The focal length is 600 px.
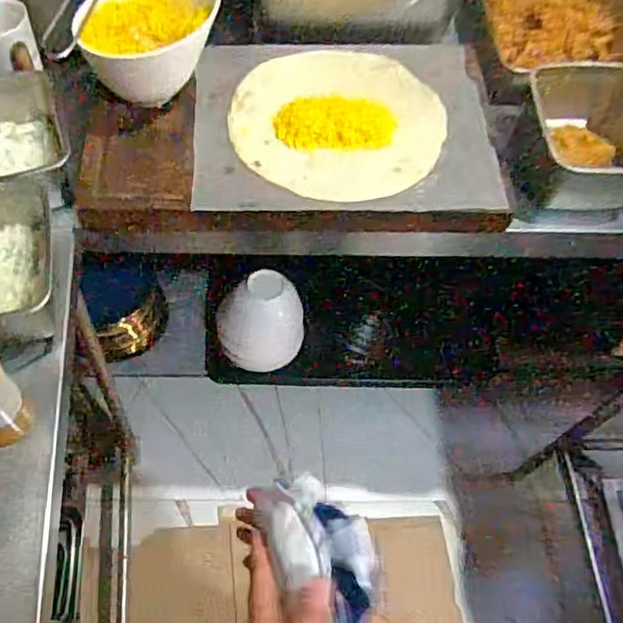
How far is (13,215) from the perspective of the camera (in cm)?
68.5

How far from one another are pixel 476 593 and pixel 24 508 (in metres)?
1.197

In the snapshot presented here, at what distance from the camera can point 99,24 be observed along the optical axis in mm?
749

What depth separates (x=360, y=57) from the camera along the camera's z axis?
878 millimetres

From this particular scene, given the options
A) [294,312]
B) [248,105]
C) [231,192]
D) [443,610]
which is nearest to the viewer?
[231,192]

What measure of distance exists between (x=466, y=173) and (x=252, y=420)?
0.906m

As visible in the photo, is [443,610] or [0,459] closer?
[0,459]

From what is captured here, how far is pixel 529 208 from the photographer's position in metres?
0.899

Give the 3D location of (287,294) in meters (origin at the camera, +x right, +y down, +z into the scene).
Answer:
(-0.054, -0.027, 1.185)

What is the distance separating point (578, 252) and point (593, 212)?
0.883ft

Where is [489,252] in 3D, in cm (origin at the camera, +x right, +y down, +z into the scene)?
(31.8, -9.8, 121.0)

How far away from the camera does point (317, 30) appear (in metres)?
0.929

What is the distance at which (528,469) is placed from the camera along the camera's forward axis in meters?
1.367

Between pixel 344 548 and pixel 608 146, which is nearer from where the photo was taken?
pixel 344 548

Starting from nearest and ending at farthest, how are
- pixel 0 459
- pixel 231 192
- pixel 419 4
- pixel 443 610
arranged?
pixel 0 459 < pixel 231 192 < pixel 419 4 < pixel 443 610

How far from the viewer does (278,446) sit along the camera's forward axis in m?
1.495

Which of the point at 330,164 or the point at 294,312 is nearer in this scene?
the point at 330,164

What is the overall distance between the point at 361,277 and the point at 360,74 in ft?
1.546

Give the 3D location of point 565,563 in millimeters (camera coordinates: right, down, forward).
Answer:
(525, 541, 1315)

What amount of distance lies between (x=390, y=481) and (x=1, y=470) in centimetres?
108.7

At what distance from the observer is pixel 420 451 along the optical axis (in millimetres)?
1500

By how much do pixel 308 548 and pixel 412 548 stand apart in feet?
3.598

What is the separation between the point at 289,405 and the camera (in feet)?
4.977
